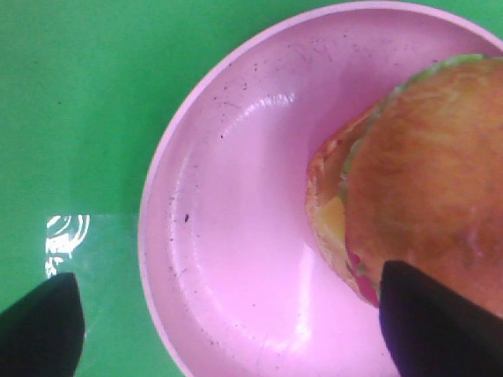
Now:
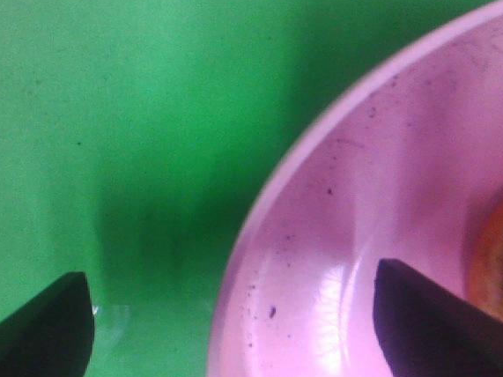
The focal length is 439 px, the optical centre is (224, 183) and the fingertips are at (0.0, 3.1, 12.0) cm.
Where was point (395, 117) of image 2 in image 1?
[258, 90]
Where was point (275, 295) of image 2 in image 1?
[188, 206]
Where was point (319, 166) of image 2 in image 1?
[213, 120]
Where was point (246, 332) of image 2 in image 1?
[168, 230]
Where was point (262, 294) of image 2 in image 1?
[179, 204]
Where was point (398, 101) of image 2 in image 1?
[260, 80]
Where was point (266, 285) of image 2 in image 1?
[182, 199]
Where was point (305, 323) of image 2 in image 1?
[209, 227]
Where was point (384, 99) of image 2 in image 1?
[251, 78]
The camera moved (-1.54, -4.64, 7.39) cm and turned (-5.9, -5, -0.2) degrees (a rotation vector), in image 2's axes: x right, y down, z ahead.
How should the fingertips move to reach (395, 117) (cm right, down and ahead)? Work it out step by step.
Match in image 1: (258, 90)
Lens distortion: small
Without the rotation = (258, 90) rotated by (5.9, 5, 0.2) degrees = (299, 40)
Disparity in x = 299 - 395 = -96 px
Pixels from centre = 299 - 224 = 75 px
Depth = (focal length * move right - pixels from centre * move ahead) / disparity = (439 * (-1.54) - 75 * 7.39) / (-96) = (-676.06 - 554.25) / (-96) = -1230.31 / (-96) = 12.8 cm
Right of the camera = (x - centre x) * depth / focal length = (395 - 224) * 12.8 / 439 = 5.0 cm
Down from the camera = (y - centre y) * depth / focal length = (117 - 183) * 12.8 / 439 = -1.9 cm
From the fingertips = (right, down, depth) - fingertips = (5.0, -1.9, 12.8) - (0.0, 3.1, 12.0) = (5.0, -5.0, 0.8) cm
Between the fingers? no
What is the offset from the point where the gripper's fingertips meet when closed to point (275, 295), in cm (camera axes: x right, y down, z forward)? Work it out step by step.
Match in image 1: (188, 206)
Lens distortion: small
Without the rotation = (188, 206) rotated by (5.9, 5, 0.2) degrees = (226, 161)
Disparity in y = 161 - 295 = -134 px
Pixels from centre = 161 - 183 = -22 px
Depth = (focal length * move down - pixels from centre * move ahead) / disparity = (439 * (-4.64) - (-22) * 7.39) / (-134) = (-2036.96 - (-162.58)) / (-134) = -1874.38 / (-134) = 14.0 cm
Right of the camera = (x - centre x) * depth / focal length = (275 - 224) * 14.0 / 439 = 1.6 cm
Down from the camera = (y - centre y) * depth / focal length = (295 - 183) * 14.0 / 439 = 3.6 cm
From the fingertips = (right, down, depth) - fingertips = (1.6, 3.6, 14.0) - (0.0, 3.1, 12.0) = (1.6, 0.5, 2.0) cm
Between the fingers? no
